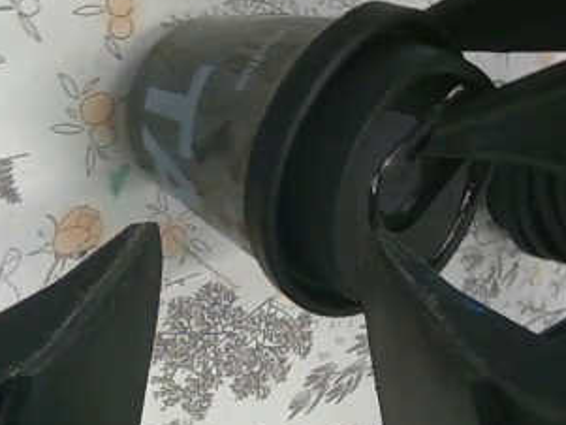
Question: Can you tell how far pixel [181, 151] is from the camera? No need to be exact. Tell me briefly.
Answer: That's 22 centimetres.

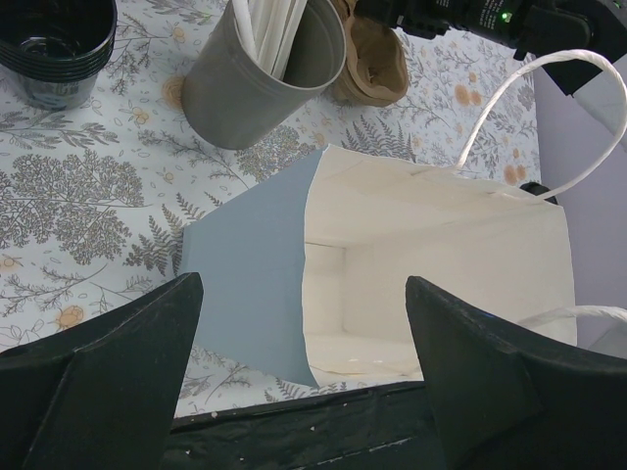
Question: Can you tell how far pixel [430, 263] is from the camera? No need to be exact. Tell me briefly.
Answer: That's 36 centimetres.

